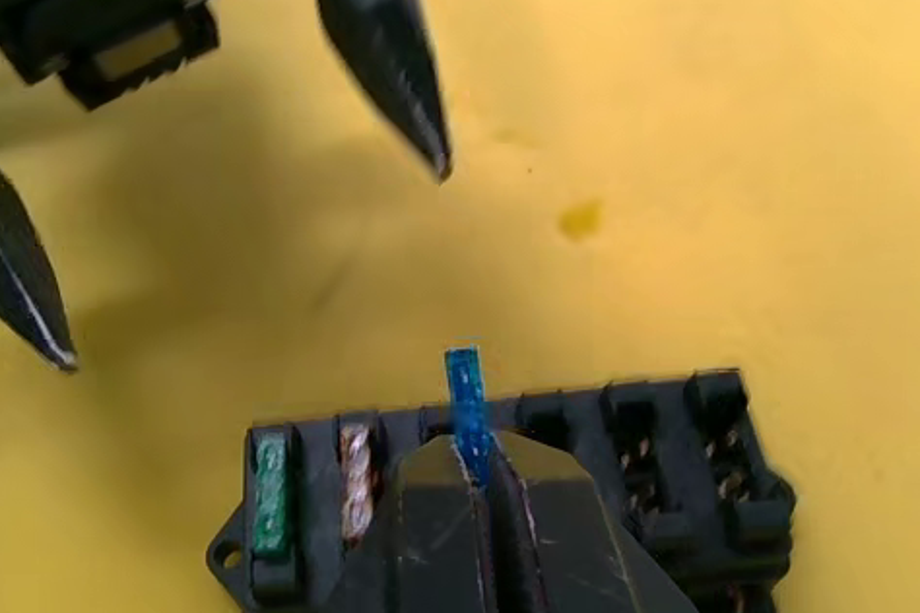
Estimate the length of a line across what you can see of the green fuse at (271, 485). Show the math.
Physical size ~ 2.2 cm
Edges: (271, 433), (271, 561)
Size in the image = 561 - 433 = 128 px
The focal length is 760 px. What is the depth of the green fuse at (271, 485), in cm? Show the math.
Depth = focal length * physical size / size in the image = 760 * 2.2 / 128 = 13.1 cm
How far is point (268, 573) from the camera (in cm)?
12.0
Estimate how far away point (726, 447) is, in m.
0.130
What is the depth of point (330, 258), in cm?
19.1
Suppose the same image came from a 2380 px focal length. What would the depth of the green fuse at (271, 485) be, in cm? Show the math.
Depth = focal length * physical size / size in the image = 2380 * 2.2 / 128 = 40.9 cm
